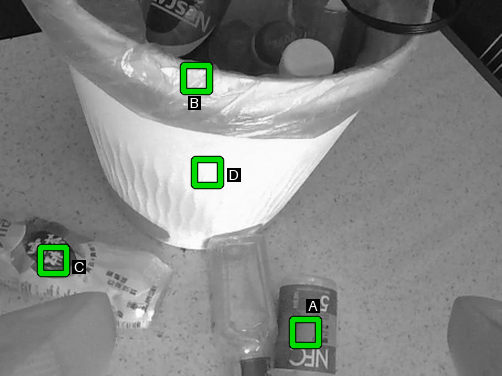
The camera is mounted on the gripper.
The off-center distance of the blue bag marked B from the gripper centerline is 0.041 m to the left.
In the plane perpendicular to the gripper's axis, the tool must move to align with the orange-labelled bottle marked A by 0.023 m to the right and 0.243 m down.
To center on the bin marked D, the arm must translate left.
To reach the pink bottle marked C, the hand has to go left.
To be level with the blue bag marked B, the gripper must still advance 0.138 m.
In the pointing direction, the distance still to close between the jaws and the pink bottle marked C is 0.215 m.
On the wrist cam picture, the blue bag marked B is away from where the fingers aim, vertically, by 0.013 m up.
